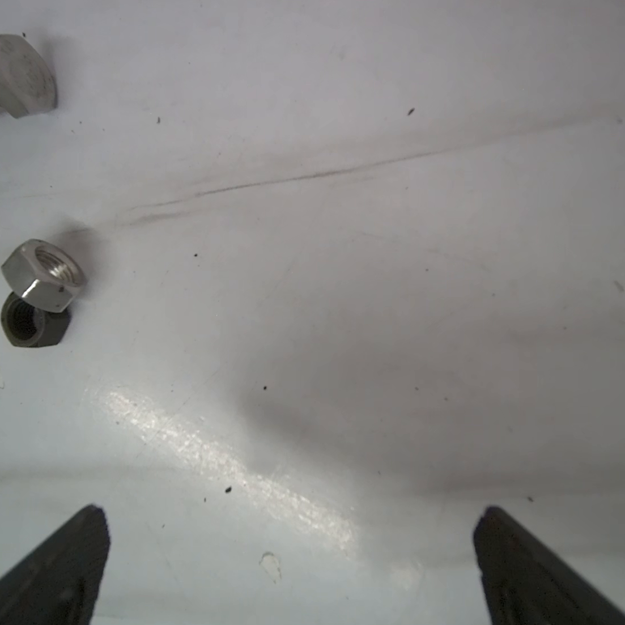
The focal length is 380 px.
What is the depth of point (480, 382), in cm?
12.5
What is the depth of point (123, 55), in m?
0.144
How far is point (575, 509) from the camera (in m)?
0.120
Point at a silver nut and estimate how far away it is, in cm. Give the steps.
Location: (43, 273)
Edges: (24, 300), (62, 250)
Apparent size = √((62 − 24)² + (300 − 250)²) = 63 px
True size ≈ 2.3 cm
Depth = focal length × true size / apparent size = 380 × 2.3 / 63 = 13.9 cm
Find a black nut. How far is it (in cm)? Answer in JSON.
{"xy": [29, 324], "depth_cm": 15.4}
